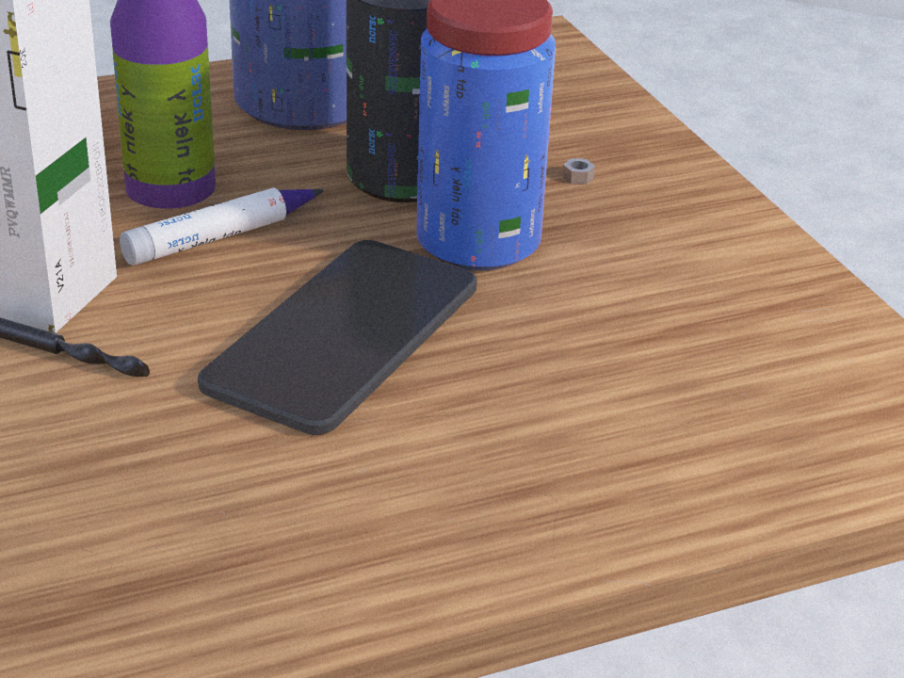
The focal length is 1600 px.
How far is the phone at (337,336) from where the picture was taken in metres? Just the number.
0.781

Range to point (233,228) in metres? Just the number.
0.862

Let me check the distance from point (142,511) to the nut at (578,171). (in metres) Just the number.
0.364

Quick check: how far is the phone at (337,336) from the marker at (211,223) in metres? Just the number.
0.120

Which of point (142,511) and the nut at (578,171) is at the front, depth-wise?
point (142,511)

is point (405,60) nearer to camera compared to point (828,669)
yes

